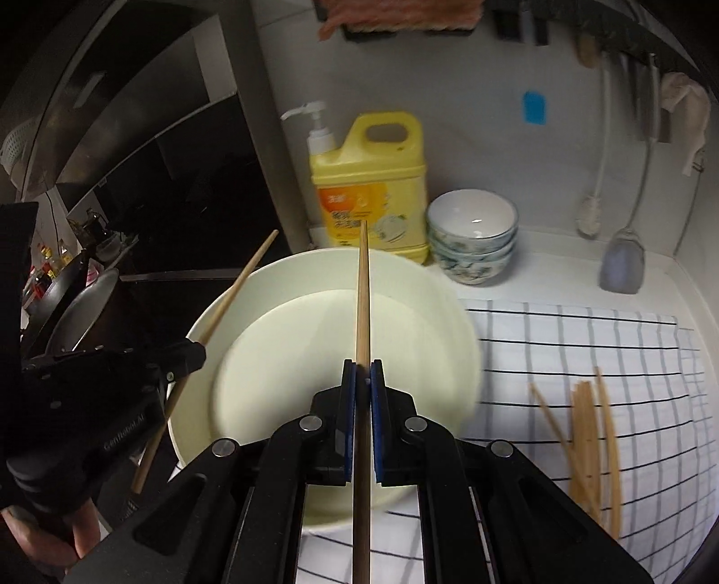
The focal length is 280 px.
Seen from the camera, of the spot at (461, 245) and the spot at (471, 352) the further one is the spot at (461, 245).
Looking through the camera, the spot at (497, 117) is about 27 cm away.
Looking through the camera, the checked cloth @ (584, 342) is about 25 cm away.
Between the bowl @ (454, 310) and the spot at (523, 259), the object deeper in the scene is the spot at (523, 259).
Looking at the spot at (215, 208) and the spot at (445, 365), what sits nearer the lens is the spot at (445, 365).
The camera sees the spot at (352, 112) at a depth of 31 cm.
